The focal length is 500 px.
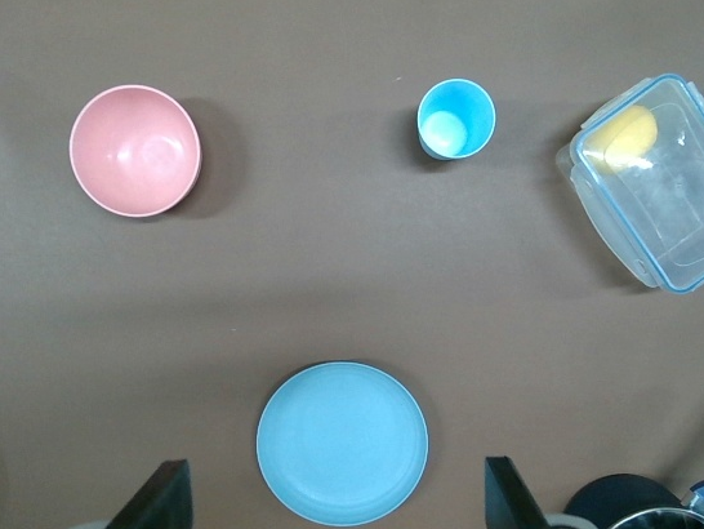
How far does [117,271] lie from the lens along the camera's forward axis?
59.6 cm

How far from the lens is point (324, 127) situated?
578mm

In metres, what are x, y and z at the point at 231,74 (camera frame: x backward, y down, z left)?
(-0.578, -0.215, 0.136)

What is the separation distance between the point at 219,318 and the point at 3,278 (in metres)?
0.260

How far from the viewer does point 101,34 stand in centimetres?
58.1

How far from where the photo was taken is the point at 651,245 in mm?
534

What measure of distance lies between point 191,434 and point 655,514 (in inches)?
20.97

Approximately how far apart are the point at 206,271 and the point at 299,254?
111 mm

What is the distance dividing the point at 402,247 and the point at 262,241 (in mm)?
164

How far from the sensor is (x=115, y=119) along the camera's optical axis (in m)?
0.559

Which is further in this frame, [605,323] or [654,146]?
[605,323]

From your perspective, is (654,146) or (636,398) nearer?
(654,146)

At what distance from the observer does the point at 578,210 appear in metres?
0.573

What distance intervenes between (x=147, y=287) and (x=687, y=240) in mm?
617

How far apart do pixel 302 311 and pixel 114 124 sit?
29.2cm

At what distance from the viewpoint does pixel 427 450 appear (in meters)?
0.594

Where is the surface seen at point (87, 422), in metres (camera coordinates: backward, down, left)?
(-0.608, 0.192, 0.322)

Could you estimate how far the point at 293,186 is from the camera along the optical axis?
22.97 inches

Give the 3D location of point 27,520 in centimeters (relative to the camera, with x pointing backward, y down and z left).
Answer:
(-61.6, 31.6, 40.0)

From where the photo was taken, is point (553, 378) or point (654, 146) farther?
point (553, 378)

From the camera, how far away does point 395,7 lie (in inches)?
22.35
